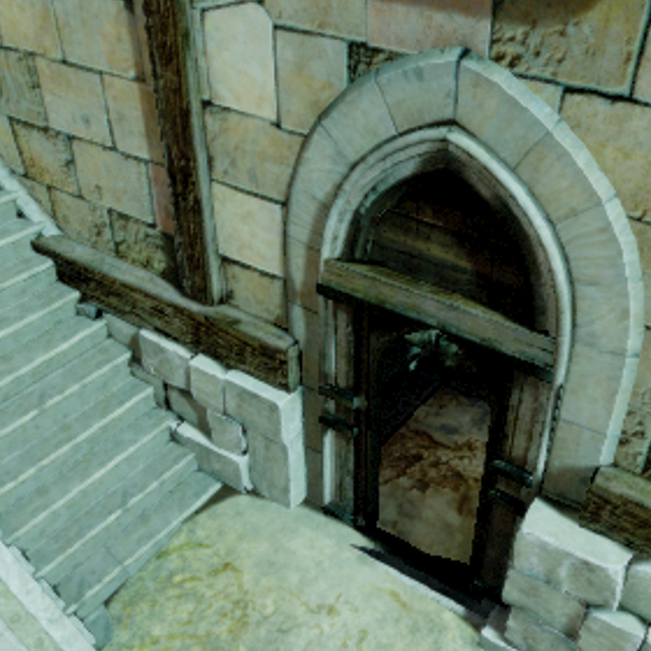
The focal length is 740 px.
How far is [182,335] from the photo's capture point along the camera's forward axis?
6.49 m

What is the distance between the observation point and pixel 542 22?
11.9ft

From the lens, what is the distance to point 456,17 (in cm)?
390

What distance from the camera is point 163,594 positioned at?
6.24 meters

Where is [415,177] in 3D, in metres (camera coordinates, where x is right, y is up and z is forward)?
(0.56, 0.90, 4.50)

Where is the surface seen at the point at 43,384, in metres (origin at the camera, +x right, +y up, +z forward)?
(-2.39, -0.51, 6.73)

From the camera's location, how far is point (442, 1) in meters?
3.91

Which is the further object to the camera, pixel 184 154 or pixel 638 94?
pixel 184 154

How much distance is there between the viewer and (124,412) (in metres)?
6.87

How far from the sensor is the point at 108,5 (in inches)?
215

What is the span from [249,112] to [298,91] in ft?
1.58

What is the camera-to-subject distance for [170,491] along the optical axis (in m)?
6.90

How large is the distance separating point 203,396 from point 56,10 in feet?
10.4

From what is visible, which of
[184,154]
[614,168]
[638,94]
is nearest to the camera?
[638,94]

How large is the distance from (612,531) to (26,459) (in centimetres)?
459

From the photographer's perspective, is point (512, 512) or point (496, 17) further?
point (512, 512)

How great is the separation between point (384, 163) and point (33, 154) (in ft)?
12.6

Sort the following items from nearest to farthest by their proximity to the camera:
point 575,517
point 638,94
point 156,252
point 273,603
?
point 638,94 < point 575,517 < point 273,603 < point 156,252

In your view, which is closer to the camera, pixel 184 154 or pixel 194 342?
pixel 184 154

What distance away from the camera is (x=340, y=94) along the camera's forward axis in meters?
4.59

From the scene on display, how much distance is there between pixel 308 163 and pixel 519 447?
7.79ft

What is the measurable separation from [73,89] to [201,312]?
2.02 m

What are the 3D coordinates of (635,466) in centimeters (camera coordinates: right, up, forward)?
(199, -90, 454)
